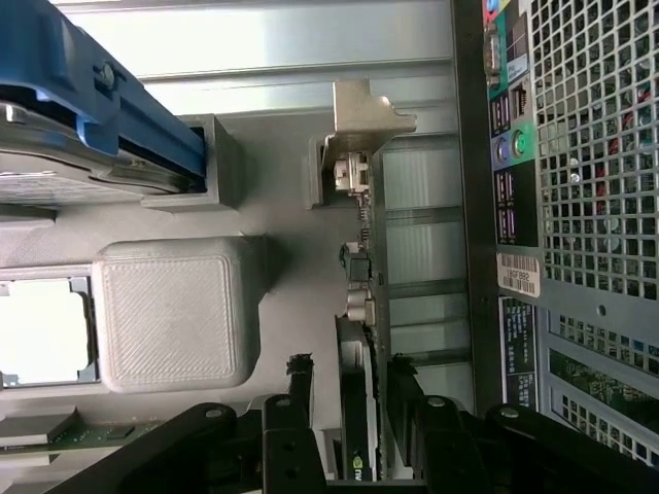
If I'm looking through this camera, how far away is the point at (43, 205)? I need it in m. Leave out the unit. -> 0.195
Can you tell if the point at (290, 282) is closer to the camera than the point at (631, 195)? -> No
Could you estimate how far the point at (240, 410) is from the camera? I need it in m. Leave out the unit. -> 0.210
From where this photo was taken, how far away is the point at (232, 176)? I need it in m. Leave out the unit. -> 0.194
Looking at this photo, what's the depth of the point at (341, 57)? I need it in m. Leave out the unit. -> 0.214
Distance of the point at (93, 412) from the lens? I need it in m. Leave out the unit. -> 0.212
